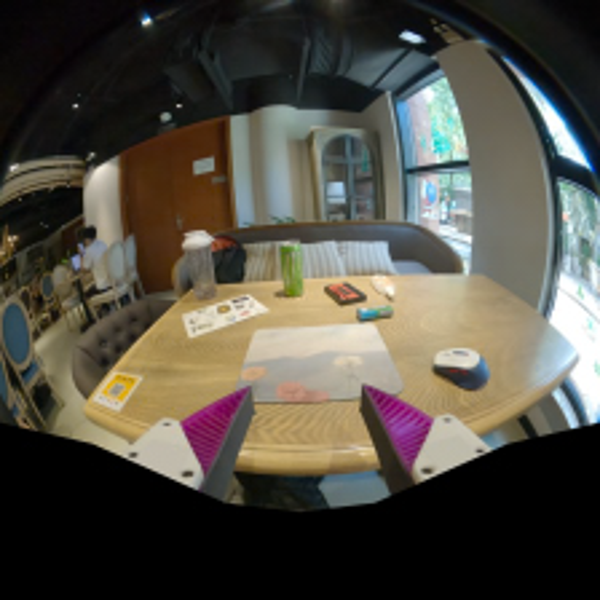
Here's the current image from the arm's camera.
Kindly provide the distance between pixel [341, 392] and the green cup at [293, 269]. In centimeters, please.
Measured point to point, pixel [341, 392] and the green cup at [293, 269] are 39.7cm apart.
Kindly provide the distance between the round wooden tabletop at [403, 344] and the grey sofa at [336, 250]. In centimeters, please.
Measured point to point, the round wooden tabletop at [403, 344] and the grey sofa at [336, 250] are 118.4cm apart.
Kindly provide the distance between the yellow booklet at [116, 392] and the mouse at [462, 368]. In centimeters, please.
Measured point to point, the yellow booklet at [116, 392] and the mouse at [462, 368] are 60.2cm apart.
